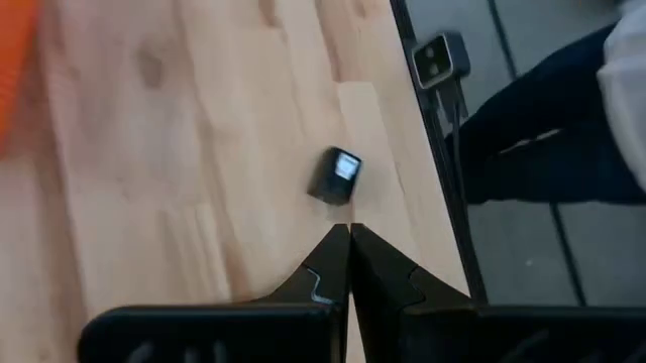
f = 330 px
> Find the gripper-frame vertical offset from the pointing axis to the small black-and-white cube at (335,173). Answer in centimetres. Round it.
down 3
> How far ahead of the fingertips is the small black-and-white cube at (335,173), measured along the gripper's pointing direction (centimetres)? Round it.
16
